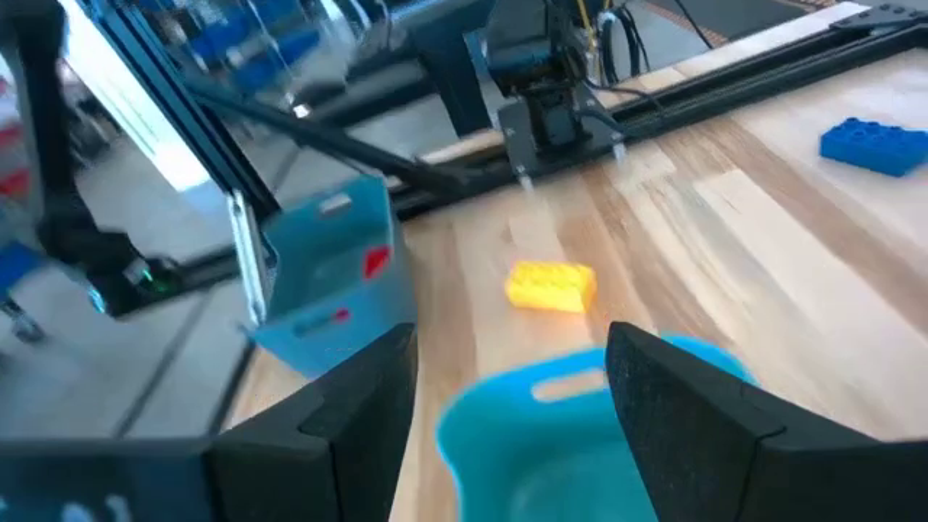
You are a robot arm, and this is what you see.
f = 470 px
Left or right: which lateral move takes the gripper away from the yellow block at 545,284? left
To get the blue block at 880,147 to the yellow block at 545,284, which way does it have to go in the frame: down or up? down
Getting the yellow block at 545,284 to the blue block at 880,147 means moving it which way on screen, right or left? right
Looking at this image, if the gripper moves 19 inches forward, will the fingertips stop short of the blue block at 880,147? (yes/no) no
